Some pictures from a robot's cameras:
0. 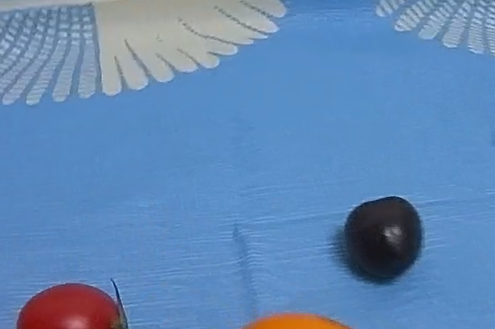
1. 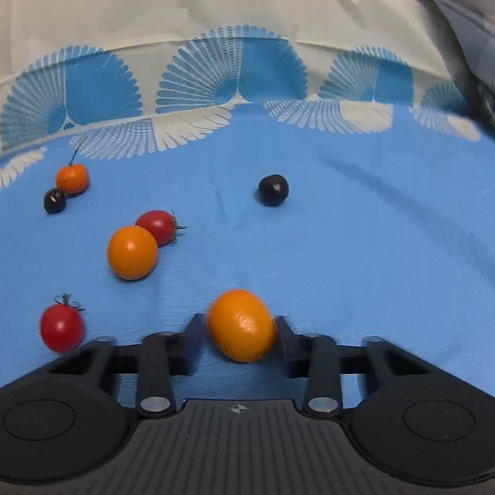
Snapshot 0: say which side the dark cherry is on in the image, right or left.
right
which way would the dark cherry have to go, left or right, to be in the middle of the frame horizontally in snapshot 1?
right
